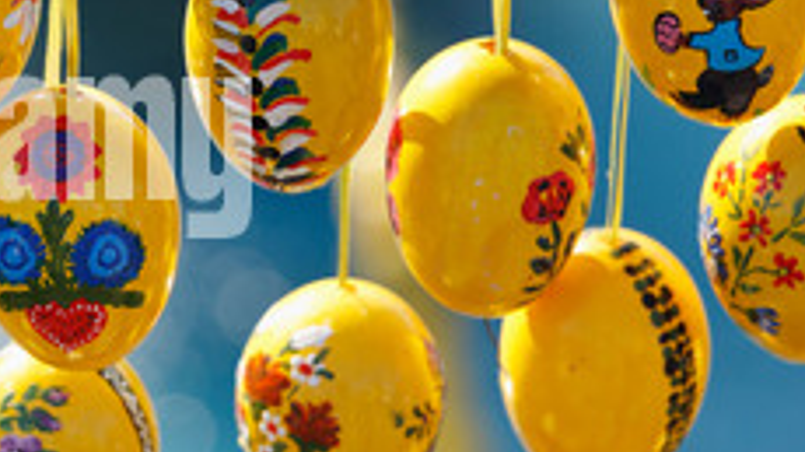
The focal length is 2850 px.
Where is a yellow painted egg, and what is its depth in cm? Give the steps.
Position in the image: (71, 226)
Opposite edges: (54, 89), (89, 366)
Apparent size = sqrt((89 - 54)**2 + (366 - 89)**2) = 279 px
Physical size ~ 5.8 cm
Distance = focal length * physical size / apparent size = 2850 * 5.8 / 279 = 59.2 cm
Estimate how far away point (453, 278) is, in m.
0.600
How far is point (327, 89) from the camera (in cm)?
57.2
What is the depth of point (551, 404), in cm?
64.1
